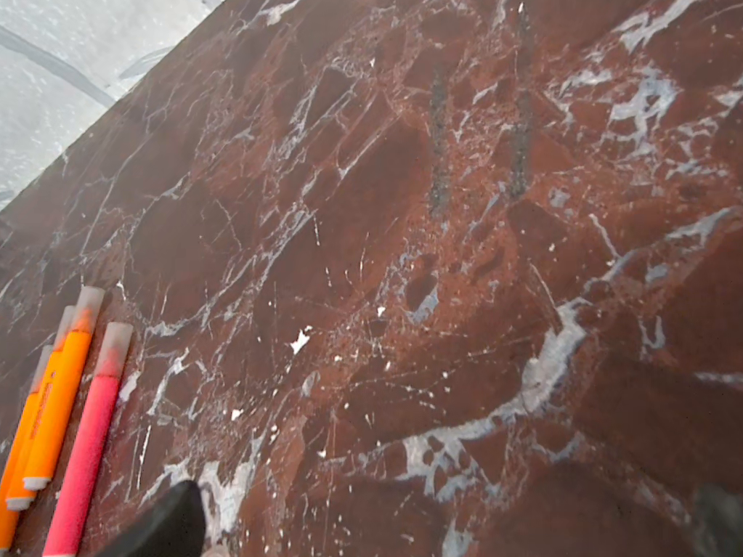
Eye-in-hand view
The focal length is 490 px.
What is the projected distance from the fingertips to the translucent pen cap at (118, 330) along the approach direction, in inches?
~8.3 inches
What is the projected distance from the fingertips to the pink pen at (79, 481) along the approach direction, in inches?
~5.3 inches
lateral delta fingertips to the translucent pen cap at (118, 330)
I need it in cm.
21.9 centimetres to the left
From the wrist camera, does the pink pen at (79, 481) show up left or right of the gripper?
Left
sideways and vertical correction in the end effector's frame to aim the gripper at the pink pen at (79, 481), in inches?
8.3 inches to the left / 6.7 inches down
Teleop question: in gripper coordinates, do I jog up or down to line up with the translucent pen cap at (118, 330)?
Down
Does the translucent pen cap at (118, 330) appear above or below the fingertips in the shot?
Above
